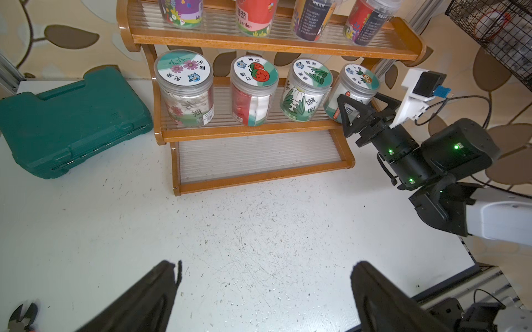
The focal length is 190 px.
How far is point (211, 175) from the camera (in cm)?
47.0
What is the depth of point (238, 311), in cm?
36.1
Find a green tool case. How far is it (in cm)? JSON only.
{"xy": [59, 126], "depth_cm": 38.8}
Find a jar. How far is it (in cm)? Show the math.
Position in the image: (183, 70)
Opposite edges: (161, 92), (212, 84)
Size in pixels = √((212 - 161)² + (92 - 84)²) = 52 px
Physical size ≈ 7.8 cm
Distance = focal length × physical size / size in pixels = 190 × 7.8 / 52 = 28.5 cm
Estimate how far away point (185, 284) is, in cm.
36.2
